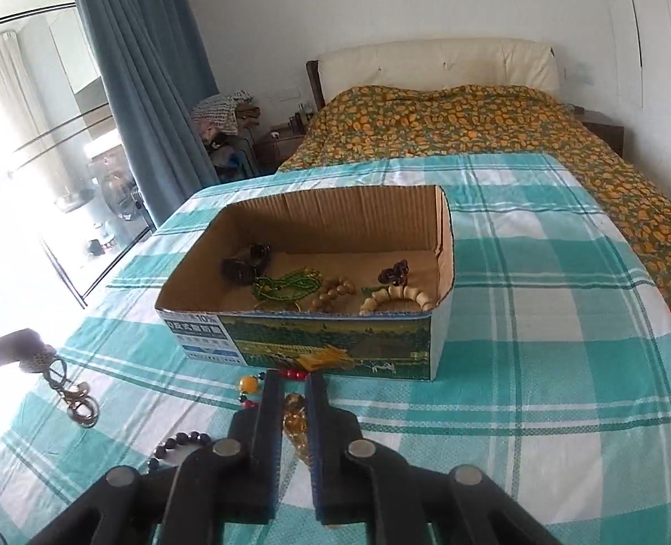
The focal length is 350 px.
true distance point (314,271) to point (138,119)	1.70 m
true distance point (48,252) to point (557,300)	1.92 m
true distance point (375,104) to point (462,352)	1.97 m
